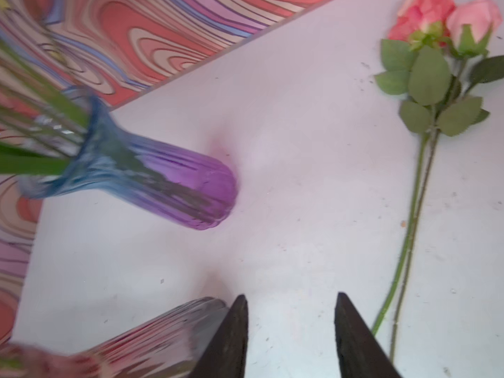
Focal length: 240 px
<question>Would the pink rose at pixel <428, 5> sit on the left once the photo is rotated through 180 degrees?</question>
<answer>Yes.</answer>
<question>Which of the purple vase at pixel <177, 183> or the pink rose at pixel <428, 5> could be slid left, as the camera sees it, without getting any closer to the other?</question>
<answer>The purple vase.</answer>
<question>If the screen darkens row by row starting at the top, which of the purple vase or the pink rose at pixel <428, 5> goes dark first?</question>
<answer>The pink rose.</answer>
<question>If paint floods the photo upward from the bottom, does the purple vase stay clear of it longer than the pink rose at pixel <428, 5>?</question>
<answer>No.</answer>
